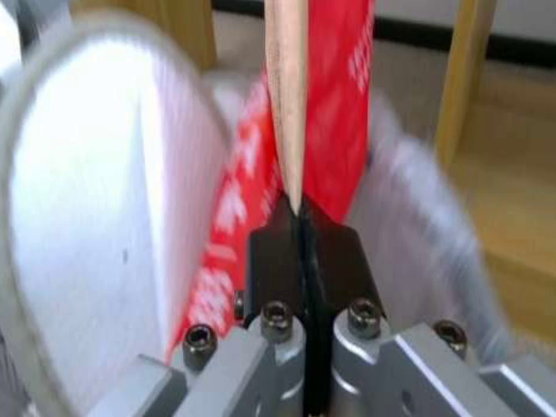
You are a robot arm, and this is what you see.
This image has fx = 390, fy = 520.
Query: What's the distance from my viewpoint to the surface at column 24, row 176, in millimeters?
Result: 100mm
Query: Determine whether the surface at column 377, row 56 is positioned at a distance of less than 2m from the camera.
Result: yes
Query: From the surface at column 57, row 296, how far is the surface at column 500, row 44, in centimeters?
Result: 106.4cm
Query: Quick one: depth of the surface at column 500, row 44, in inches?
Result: 36.7in
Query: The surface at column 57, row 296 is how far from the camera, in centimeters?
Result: 10.5cm
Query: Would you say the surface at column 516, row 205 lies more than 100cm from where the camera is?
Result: no
